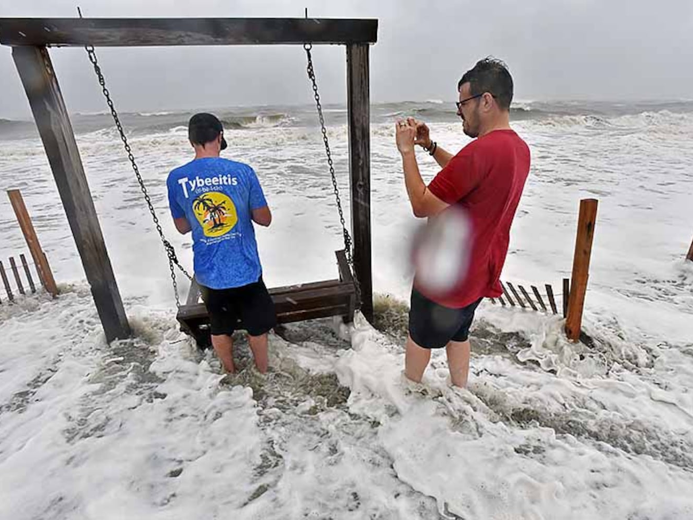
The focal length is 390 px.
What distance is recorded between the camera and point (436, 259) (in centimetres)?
204

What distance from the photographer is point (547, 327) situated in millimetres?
3589

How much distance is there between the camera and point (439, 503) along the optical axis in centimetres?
202

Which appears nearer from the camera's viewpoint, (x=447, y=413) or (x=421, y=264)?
(x=421, y=264)

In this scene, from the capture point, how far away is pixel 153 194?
10758mm

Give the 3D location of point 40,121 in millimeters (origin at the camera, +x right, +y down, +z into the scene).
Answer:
(-2175, -981, 2796)

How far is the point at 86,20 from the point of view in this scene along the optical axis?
2482 mm

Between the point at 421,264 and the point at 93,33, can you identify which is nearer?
the point at 421,264

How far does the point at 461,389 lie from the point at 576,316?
1.42 metres

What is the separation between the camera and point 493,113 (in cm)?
179

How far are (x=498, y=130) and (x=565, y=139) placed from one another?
810 inches

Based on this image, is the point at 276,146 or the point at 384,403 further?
the point at 276,146

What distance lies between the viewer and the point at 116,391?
306cm

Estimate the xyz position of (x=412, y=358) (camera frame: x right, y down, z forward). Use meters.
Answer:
(0.44, 0.66, 2.58)

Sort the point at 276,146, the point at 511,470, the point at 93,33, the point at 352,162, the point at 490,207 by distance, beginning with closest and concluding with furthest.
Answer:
the point at 490,207
the point at 511,470
the point at 93,33
the point at 352,162
the point at 276,146

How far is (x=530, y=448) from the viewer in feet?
7.72

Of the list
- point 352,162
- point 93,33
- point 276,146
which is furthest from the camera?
point 276,146

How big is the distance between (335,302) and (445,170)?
193 centimetres

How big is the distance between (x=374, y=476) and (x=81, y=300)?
4.19 m

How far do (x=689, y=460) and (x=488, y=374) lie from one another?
127 cm

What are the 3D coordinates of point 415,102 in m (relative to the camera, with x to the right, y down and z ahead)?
(7.11, -16.25, 39.98)

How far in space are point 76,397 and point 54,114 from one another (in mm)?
2091

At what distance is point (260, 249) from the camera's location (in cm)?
688
